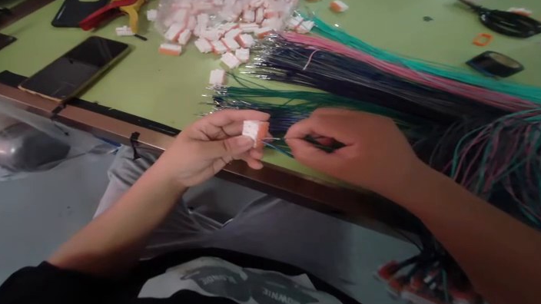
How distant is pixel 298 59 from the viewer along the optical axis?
36.9 centimetres

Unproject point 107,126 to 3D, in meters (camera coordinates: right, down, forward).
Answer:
(-0.194, -0.038, 0.253)

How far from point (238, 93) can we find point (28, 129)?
1.405ft

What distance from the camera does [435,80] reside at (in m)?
0.418

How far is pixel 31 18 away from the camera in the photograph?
296mm

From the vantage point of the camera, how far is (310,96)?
0.355 meters

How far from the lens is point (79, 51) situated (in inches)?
26.95

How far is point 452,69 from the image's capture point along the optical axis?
1.454 feet

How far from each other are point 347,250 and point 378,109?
0.299 m

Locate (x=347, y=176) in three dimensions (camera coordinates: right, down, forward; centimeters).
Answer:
(5.2, 2.2, 20.5)

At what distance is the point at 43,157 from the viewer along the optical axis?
1.369ft

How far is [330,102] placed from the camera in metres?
0.356

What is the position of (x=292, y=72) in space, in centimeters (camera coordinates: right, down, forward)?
(3.2, -15.3, 36.3)

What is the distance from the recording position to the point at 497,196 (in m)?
0.320
